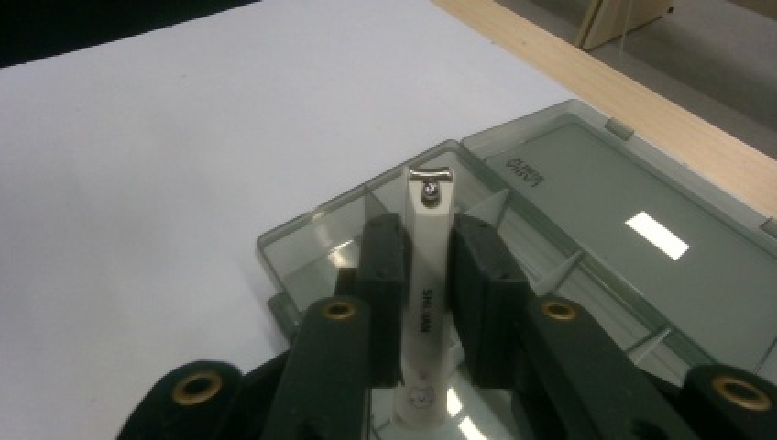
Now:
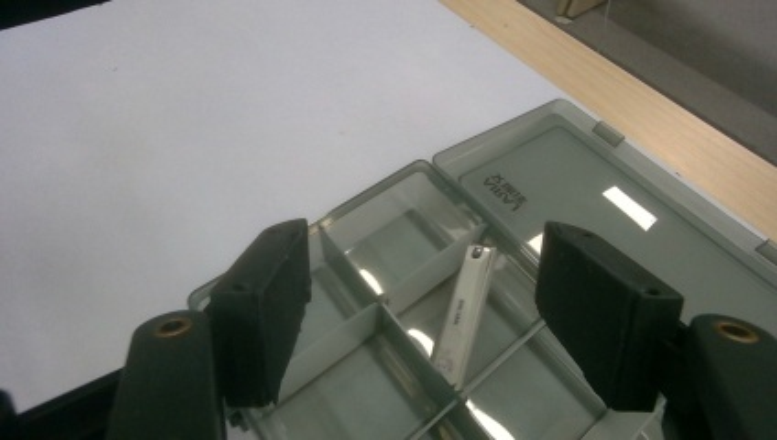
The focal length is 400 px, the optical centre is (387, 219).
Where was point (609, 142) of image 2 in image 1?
[620, 136]
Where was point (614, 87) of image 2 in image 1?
[626, 94]
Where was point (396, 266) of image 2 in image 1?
hidden
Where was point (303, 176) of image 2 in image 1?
[345, 161]
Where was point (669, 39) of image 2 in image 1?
[686, 70]
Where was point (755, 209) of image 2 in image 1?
[762, 199]
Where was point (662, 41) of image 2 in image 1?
[678, 72]
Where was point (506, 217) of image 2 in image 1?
[526, 192]
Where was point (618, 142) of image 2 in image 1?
[628, 136]
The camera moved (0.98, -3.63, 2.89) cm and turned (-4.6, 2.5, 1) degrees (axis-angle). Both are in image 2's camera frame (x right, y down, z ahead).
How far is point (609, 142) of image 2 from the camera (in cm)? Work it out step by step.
In image 1: (620, 136)
Lens distortion: small
Corrected for the turn = (620, 136) rotated by (4.6, -2.5, -1) degrees = (600, 100)
Disparity in y = 100 - 142 = -42 px
Pixels from centre = 100 - 219 = -119 px
Depth = (focal length · move down - pixels from centre · move ahead) / disparity = (400 · (-3.63) - (-119) · 2.89) / (-42) = (-1452 - (-343.91)) / (-42) = -1108.09 / (-42) = 26.4 cm
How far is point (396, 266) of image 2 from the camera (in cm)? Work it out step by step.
In image 1: hidden, so can't triangulate
Depth by eye ≈ 21.9 cm
